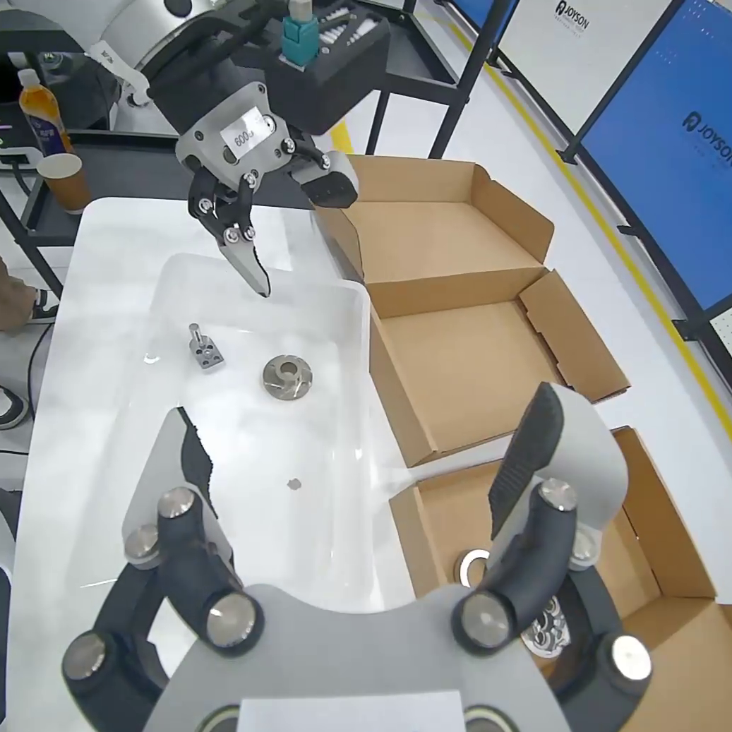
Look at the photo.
Q1. I want to know how far the flanged disc is from the camera.
A1. 37.3 centimetres.

Q2. Could you tell me the width of the flanged disc?
A2. 5.3 centimetres.

